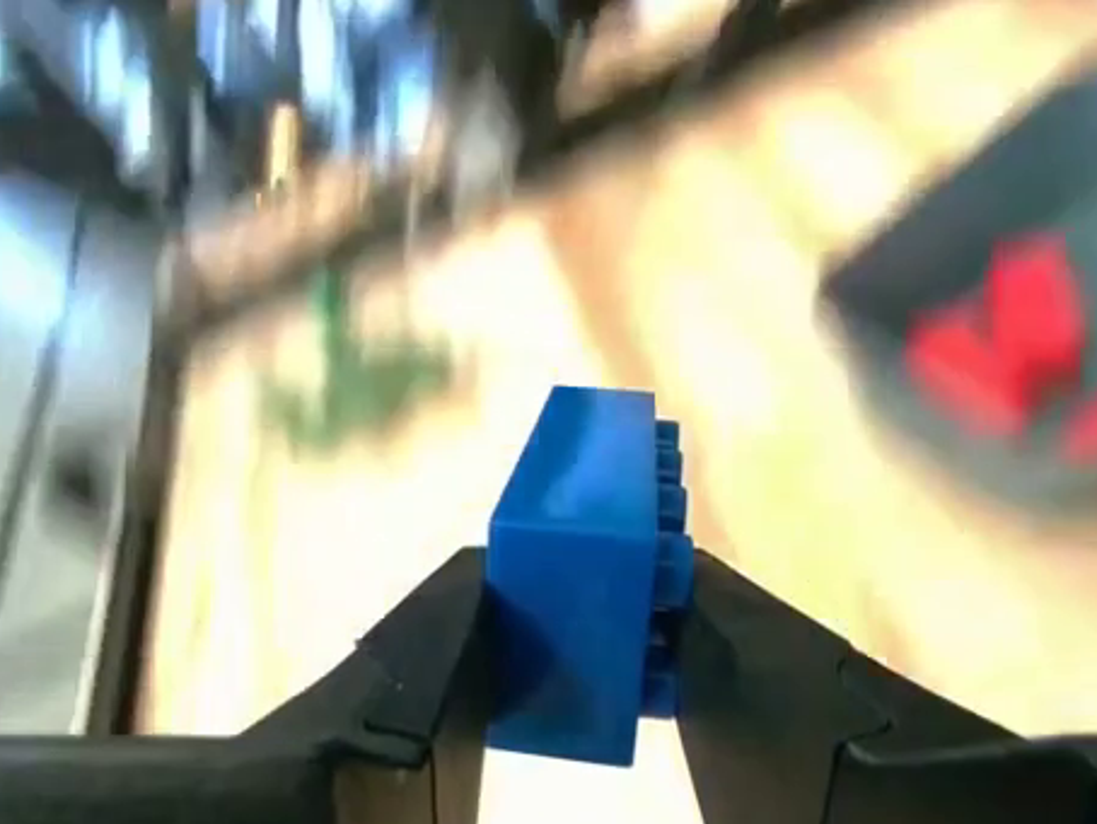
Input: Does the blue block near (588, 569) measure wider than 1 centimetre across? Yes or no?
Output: yes
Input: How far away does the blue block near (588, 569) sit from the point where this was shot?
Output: Depth: 90 millimetres.
